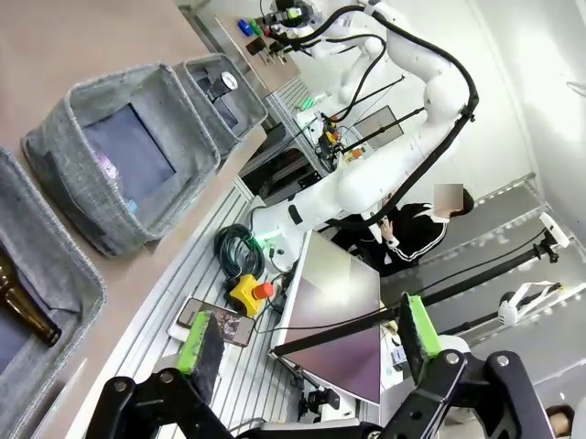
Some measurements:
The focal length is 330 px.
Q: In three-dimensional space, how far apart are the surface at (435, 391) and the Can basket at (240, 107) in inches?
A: 36.7
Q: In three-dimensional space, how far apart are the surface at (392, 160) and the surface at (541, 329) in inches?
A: 95.4
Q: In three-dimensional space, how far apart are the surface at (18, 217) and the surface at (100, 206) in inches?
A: 4.1
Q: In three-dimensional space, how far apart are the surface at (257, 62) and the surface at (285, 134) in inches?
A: 18.2
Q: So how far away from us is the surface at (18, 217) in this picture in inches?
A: 11.1
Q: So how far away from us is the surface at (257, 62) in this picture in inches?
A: 69.2
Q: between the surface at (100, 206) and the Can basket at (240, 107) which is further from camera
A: Can basket at (240, 107)
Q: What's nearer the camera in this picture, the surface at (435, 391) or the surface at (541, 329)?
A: surface at (435, 391)
